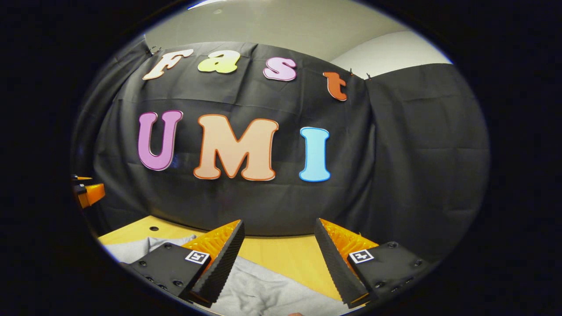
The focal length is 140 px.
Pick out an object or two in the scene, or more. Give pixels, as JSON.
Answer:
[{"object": "grey garment", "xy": [263, 289]}]

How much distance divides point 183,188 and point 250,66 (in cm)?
89.2

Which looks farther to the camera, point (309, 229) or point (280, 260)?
point (309, 229)

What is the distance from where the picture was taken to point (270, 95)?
0.719 metres

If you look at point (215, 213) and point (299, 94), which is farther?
point (299, 94)

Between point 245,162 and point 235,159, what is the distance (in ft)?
0.164

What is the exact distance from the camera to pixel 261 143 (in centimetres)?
66.2

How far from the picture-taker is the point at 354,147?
0.830 meters

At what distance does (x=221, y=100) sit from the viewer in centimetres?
62.0

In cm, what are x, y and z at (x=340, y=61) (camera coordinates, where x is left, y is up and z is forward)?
(-97.1, 188.4, 161.7)

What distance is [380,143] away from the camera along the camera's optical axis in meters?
0.847

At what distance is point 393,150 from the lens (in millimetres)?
728

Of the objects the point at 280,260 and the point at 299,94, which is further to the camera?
the point at 299,94

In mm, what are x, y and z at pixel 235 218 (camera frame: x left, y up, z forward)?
(223, -309, 601)

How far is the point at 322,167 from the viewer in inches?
29.51

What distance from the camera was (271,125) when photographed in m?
0.689

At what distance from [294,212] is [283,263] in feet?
1.007

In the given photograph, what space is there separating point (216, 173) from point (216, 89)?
505 millimetres
